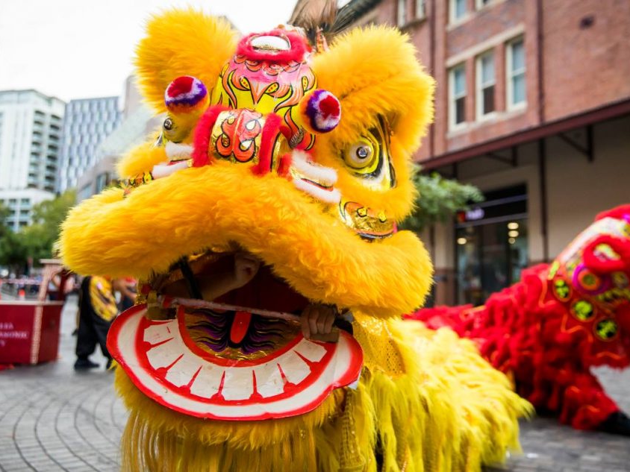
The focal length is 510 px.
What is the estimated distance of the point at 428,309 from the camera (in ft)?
14.4

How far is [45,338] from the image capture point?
6.35 meters

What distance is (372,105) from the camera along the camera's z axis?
1.63 meters

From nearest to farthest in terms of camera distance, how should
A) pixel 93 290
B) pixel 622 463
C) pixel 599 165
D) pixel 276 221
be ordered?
pixel 276 221 < pixel 622 463 < pixel 93 290 < pixel 599 165

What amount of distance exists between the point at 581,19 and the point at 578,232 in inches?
167

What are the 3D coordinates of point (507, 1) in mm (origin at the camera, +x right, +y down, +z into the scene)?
(4454, -5407, 11710)

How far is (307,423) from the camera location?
1408 mm

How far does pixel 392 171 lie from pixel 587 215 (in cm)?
944

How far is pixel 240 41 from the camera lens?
1.75 meters

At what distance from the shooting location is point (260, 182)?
1314 mm

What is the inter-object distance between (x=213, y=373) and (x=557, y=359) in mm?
3222

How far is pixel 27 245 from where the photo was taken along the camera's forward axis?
40270 millimetres

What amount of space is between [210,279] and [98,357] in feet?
20.8

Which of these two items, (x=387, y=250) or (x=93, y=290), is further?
(x=93, y=290)

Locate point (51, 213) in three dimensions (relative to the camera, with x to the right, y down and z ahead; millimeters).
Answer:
(-19406, -1654, 38677)

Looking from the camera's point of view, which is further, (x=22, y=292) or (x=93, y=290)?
(x=22, y=292)

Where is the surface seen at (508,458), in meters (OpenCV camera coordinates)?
(1.20, 1.38, 3.13)

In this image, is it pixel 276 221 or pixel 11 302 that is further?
pixel 11 302

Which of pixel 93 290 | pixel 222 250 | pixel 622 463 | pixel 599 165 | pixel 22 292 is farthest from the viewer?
pixel 599 165

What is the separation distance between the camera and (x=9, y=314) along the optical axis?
5.99m

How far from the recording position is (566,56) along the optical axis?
33.8 feet

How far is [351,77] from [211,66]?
48 centimetres

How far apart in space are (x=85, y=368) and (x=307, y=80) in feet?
18.2
